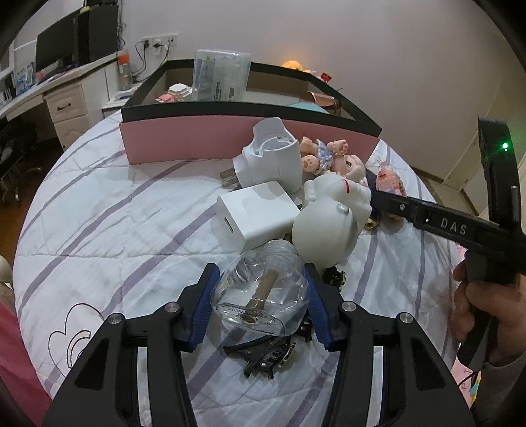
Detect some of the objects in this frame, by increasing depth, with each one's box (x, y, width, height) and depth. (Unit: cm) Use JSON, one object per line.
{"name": "black hair clip", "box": [223, 335, 73, 44], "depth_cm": 8.9}
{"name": "clear plastic container", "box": [211, 240, 97, 96], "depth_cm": 9.4}
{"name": "white round figurine", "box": [292, 173, 79, 97], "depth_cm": 11.1}
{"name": "white power adapter", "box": [215, 181, 84, 72], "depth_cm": 13.1}
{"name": "white power adapter", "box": [233, 117, 70, 77], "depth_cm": 14.2}
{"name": "pink box", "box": [120, 115, 259, 49], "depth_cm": 16.9}
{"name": "clear plastic container", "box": [193, 49, 58, 52], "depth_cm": 17.4}
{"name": "small baby doll", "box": [300, 136, 48, 39], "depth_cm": 17.6}

